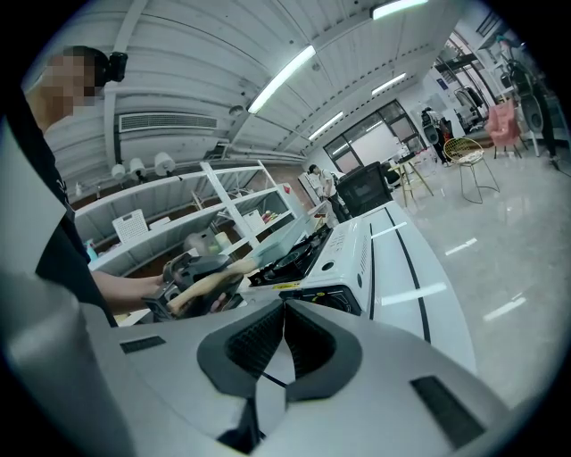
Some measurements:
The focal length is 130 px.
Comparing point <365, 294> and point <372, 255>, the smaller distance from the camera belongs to point <365, 294>.
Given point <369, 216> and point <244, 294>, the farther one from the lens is point <369, 216>.
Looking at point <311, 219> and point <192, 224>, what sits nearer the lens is point <192, 224>.
